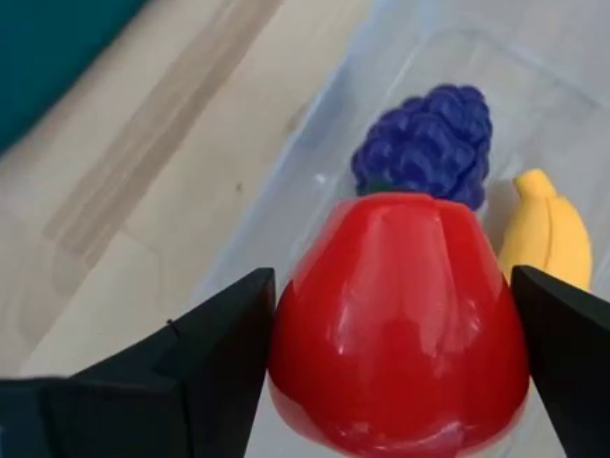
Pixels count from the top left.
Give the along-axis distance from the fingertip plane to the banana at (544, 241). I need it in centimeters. 5.1
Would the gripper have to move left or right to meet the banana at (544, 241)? right
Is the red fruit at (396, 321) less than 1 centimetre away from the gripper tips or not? No.
